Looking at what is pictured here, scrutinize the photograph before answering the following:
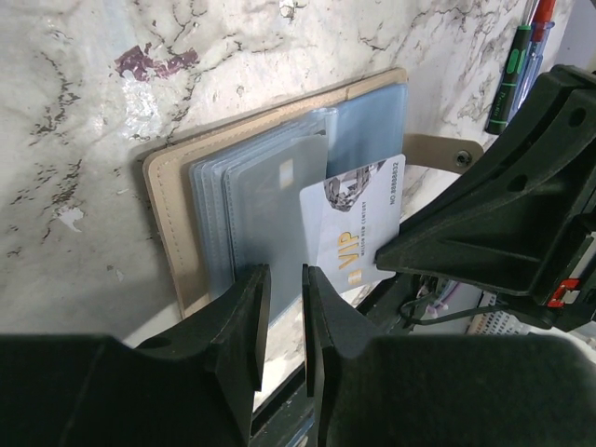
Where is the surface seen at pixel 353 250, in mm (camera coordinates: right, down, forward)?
(28, 12, 194)

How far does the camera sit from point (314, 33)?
14.6 centimetres

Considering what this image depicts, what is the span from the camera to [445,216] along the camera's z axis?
18.4cm

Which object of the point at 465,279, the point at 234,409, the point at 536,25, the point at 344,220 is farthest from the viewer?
the point at 536,25

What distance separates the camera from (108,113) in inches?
3.92

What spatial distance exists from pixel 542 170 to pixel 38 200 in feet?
0.597

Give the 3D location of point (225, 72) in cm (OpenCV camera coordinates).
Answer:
(-2.5, -5.2, 12.2)

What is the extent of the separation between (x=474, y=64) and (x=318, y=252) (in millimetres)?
218

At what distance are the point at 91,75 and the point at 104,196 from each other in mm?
34

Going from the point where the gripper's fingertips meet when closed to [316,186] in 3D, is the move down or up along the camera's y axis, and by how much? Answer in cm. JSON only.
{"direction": "up", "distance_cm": 3.7}

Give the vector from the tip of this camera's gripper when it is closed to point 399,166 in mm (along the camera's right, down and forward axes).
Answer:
(53, -48, 21)

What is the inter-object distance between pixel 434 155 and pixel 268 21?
0.142 metres

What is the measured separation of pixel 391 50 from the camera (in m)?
0.192

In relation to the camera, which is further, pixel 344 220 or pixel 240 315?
pixel 344 220

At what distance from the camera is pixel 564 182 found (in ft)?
0.518

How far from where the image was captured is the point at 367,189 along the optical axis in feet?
0.560

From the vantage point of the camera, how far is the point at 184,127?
11.9cm

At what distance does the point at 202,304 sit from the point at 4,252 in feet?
0.234

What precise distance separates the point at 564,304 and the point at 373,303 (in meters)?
0.162

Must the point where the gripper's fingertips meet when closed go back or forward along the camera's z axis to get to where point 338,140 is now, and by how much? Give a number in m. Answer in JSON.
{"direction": "forward", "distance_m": 0.023}

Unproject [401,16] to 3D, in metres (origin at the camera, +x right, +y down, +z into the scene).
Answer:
(0.052, -0.110, 0.187)

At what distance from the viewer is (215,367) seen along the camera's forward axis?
0.069m

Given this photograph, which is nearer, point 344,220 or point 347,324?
point 347,324

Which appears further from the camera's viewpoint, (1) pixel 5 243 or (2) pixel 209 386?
(1) pixel 5 243

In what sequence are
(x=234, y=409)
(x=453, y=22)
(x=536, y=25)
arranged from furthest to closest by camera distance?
(x=536, y=25) → (x=453, y=22) → (x=234, y=409)

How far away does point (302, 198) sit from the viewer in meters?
0.156

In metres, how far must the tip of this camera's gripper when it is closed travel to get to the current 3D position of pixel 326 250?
0.042
